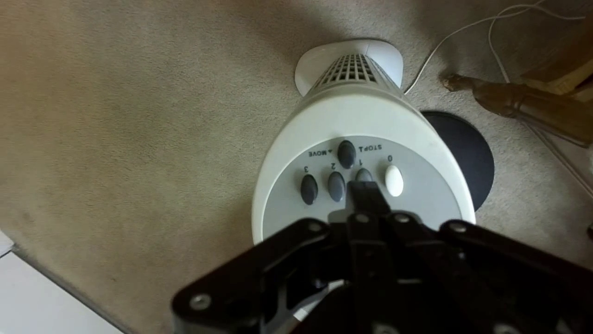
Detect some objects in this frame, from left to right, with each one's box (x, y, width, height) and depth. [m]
1. white tower fan: [252, 40, 223, 204]; 0.209 m
2. black round disc: [422, 111, 72, 100]; 0.906 m
3. wooden furniture leg: [442, 74, 151, 73]; 0.438 m
4. white cable: [488, 0, 105, 198]; 0.596 m

